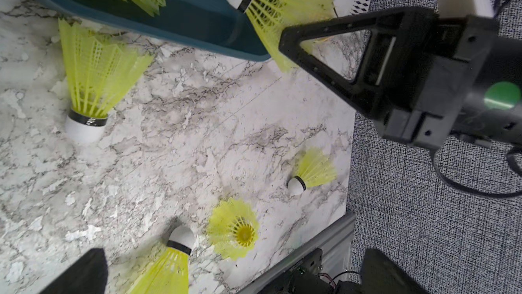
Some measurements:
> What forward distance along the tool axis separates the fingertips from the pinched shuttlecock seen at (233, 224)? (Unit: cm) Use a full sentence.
The pinched shuttlecock seen at (233, 224) lies ahead of the gripper tips, along the gripper axis, by 17.2 centimetres.
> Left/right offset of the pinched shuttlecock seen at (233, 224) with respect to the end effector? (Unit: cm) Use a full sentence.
Lining my fingers up with the pinched shuttlecock seen at (233, 224) takes a sideways move of 0.6 centimetres right.
